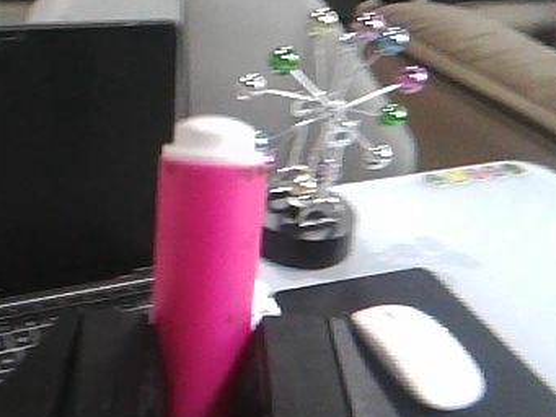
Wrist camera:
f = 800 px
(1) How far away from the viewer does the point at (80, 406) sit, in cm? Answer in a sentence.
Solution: It's roughly 8.9 centimeters from the lens.
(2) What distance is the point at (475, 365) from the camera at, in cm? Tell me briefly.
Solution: Depth: 63.5 centimeters.
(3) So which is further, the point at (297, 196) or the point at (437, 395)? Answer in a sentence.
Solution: The point at (297, 196) is the farther one.
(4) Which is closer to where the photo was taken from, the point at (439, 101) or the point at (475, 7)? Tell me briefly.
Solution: Looks like the point at (439, 101).
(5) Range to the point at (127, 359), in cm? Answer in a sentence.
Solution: It's 10.0 centimeters away.
